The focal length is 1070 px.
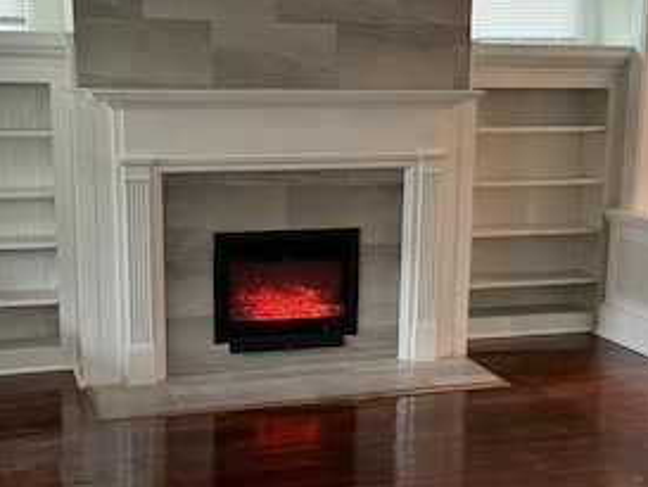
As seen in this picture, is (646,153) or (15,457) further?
(646,153)

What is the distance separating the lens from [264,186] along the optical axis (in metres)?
5.63

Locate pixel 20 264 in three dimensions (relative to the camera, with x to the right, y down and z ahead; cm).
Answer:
(-162, 12, 572)

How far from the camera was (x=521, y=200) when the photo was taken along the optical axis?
6.70 metres

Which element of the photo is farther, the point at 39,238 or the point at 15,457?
the point at 39,238

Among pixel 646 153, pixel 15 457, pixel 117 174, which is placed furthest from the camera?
pixel 646 153

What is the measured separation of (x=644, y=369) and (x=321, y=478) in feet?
8.10

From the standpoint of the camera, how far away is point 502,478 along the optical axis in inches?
170

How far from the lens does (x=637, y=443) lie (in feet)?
15.6

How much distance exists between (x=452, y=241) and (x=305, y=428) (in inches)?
62.0

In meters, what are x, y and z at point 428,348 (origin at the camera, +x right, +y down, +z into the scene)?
(0.58, 0.58, 5.92)

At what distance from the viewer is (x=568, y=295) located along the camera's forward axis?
22.5 ft

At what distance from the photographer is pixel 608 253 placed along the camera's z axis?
6695mm

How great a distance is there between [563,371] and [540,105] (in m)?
1.74

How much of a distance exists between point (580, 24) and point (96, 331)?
11.6 feet

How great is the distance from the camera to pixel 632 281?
21.3ft

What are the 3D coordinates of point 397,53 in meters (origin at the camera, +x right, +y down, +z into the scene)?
(0.39, -1.00, 5.71)

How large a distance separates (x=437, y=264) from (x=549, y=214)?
3.96 feet

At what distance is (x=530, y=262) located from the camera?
22.3ft

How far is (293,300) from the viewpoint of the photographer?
582 cm

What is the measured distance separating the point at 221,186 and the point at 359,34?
107cm

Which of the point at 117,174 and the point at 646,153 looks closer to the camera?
the point at 117,174

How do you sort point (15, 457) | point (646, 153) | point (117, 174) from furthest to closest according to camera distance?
point (646, 153), point (117, 174), point (15, 457)
